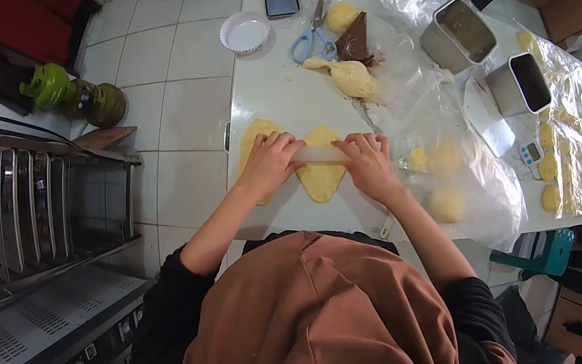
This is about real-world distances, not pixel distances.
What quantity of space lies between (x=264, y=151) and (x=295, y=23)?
0.943 ft

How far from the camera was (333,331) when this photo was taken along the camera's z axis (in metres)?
0.173

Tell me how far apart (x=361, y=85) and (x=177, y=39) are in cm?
139.4

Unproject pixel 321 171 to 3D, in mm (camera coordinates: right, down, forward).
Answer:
(55, -18, 490)

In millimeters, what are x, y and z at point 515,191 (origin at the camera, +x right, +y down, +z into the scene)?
(461, 18, 406)

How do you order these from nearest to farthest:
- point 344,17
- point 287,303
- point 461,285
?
point 287,303
point 461,285
point 344,17

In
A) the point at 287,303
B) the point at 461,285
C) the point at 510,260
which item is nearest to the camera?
the point at 287,303

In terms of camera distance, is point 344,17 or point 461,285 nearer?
point 461,285

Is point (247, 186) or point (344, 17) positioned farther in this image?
point (344, 17)

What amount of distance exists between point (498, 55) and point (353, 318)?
740 mm

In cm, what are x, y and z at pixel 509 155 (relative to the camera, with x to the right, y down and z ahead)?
(52.2, -6.6, 48.0)

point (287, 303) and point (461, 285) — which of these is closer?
point (287, 303)

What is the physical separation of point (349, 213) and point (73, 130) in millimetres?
1840

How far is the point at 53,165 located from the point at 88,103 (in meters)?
0.564

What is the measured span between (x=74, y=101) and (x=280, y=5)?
1.303m

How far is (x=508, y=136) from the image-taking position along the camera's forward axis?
0.475 m

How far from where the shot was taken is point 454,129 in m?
0.459

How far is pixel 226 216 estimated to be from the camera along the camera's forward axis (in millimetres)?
405

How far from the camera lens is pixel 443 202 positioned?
0.443 metres

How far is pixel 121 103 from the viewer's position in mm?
1243

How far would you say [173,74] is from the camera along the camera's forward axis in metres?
1.340

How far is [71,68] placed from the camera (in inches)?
50.04

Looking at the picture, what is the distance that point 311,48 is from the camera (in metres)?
0.492
